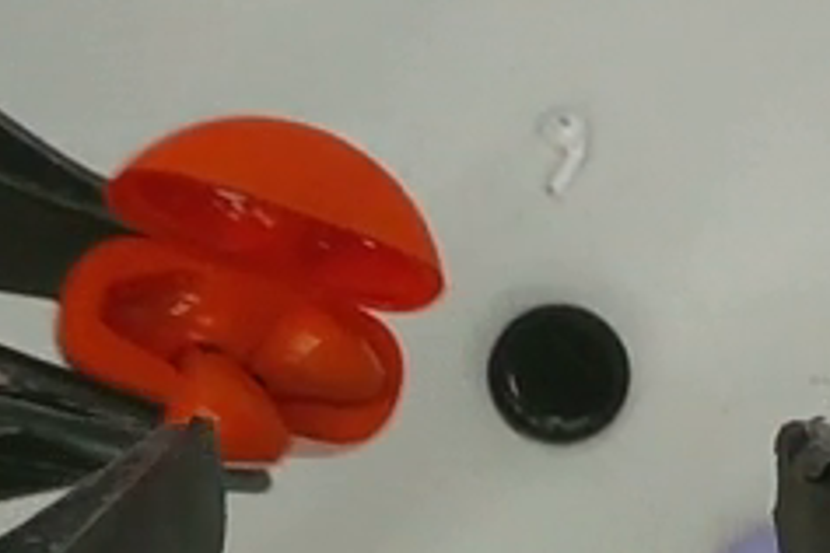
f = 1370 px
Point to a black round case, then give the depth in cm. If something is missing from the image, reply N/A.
(x=558, y=372), 46 centimetres
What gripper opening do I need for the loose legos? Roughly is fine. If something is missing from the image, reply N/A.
N/A
